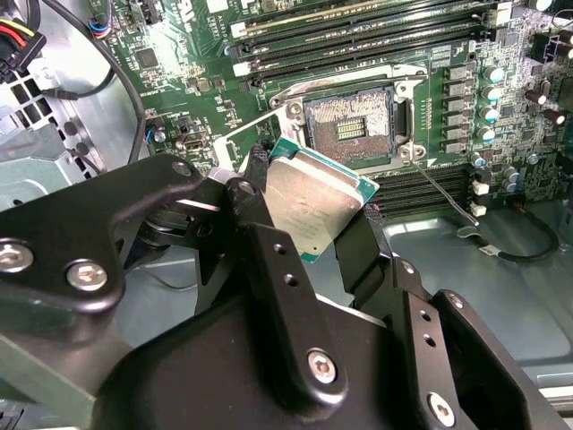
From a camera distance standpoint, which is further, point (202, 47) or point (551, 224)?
point (551, 224)

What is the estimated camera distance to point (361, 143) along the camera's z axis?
25.2 cm

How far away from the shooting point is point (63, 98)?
0.245m

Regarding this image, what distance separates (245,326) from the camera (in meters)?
0.072

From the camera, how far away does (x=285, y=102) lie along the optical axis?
23.3cm

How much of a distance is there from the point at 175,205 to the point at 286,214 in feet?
0.185

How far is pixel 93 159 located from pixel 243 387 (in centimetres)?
27.0

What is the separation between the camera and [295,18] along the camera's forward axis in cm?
20.6

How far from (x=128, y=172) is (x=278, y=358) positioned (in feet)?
0.207

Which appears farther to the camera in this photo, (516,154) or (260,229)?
(516,154)

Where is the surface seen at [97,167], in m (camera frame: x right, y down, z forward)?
(-0.149, -0.036, 0.278)

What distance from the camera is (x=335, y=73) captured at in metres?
0.225

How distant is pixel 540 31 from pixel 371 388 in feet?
0.793

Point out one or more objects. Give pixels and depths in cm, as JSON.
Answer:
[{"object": "thin locking lever", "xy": [452, 202], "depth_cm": 27.7}, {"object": "cpu", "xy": [315, 200], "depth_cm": 14.4}]

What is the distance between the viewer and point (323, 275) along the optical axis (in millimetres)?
267

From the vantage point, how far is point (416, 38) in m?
0.212

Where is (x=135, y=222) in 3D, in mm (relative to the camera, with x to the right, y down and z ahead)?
(-37, 2, 88)

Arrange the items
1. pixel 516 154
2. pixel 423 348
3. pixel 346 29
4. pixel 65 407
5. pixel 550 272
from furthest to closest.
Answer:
pixel 516 154 → pixel 550 272 → pixel 346 29 → pixel 423 348 → pixel 65 407
